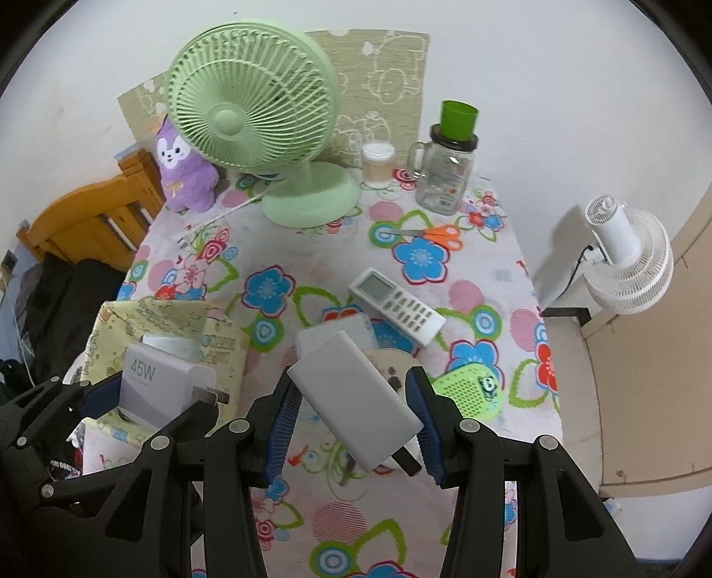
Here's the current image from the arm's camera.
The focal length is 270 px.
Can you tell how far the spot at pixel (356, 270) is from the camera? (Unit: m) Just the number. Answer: 0.373
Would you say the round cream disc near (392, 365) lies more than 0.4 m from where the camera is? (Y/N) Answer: N
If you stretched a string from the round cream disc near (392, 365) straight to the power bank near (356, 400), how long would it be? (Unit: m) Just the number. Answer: 0.220
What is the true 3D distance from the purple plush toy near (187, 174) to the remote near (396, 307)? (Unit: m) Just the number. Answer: 0.427
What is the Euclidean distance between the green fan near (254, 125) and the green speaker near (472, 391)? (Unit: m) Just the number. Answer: 0.372
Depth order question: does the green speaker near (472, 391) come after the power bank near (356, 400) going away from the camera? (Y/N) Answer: Y
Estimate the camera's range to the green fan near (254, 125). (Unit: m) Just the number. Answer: 0.222
